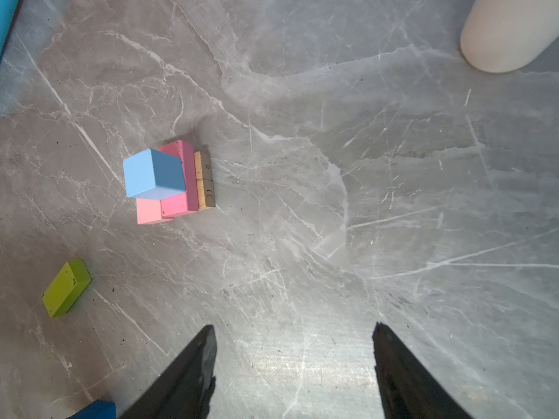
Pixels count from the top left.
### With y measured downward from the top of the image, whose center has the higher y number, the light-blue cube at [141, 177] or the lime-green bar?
the lime-green bar

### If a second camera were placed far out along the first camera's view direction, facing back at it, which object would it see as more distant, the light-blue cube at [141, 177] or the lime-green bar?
the light-blue cube

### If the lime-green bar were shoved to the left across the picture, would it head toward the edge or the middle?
the edge

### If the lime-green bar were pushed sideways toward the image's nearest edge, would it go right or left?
left

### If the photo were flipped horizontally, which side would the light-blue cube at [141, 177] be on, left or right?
right

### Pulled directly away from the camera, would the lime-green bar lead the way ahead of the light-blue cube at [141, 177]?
yes

